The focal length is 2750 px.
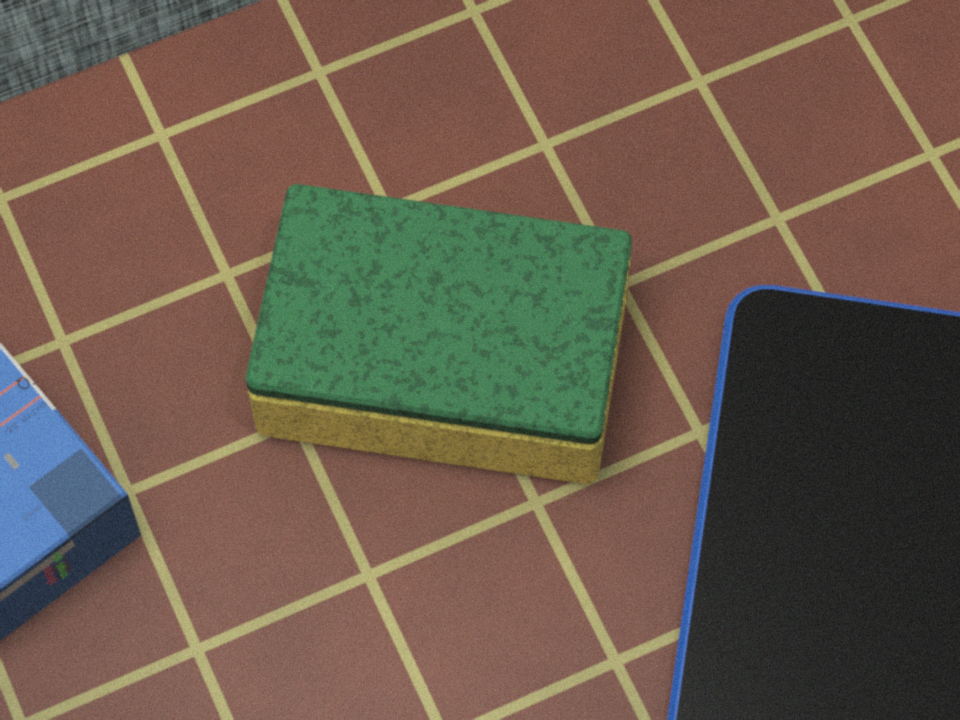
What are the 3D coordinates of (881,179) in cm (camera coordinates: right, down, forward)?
(10.4, -4.7, 71.0)

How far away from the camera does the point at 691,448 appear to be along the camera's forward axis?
0.68 m

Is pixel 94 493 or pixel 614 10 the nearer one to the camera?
pixel 94 493

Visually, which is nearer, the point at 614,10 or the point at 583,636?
the point at 583,636

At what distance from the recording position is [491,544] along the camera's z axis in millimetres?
669

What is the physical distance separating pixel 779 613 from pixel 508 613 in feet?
0.21

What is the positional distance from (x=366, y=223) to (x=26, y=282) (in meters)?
0.09

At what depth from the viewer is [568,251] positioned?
0.67m

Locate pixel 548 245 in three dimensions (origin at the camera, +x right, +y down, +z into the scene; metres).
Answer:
(0.017, -0.028, 0.667)

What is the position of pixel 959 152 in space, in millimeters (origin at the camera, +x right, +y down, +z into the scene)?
(124, -54, 713)

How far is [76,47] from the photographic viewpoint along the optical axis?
3.392 ft

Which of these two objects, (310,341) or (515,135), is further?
(515,135)

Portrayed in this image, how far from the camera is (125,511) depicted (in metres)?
0.65

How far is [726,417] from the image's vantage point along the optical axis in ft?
2.21

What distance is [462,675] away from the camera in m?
0.66

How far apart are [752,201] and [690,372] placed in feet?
0.17

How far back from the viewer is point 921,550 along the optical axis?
0.66 metres

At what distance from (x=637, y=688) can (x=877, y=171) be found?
154mm

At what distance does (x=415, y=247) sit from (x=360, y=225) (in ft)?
0.05

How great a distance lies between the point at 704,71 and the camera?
72.4 centimetres

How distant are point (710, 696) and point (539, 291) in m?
0.10
